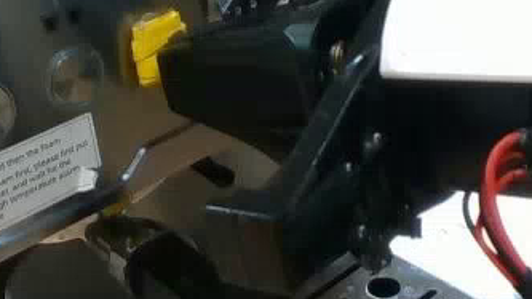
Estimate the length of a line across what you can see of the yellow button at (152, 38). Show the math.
Real size ≈ 2.2 cm
Edges: (136, 77), (165, 11)
Apparent size = sqrt((165 - 136)^2 + (77 - 11)^2) = 72 px
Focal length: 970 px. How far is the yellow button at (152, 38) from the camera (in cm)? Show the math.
Distance = focal length * real size / apparent size = 970 * 2.2 / 72 = 29.6 cm
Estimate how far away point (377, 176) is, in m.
0.233
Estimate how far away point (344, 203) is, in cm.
22.2
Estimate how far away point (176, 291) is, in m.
0.324
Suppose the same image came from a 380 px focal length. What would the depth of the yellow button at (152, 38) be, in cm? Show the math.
Distance = focal length * real size / apparent size = 380 * 2.2 / 72 = 11.6 cm
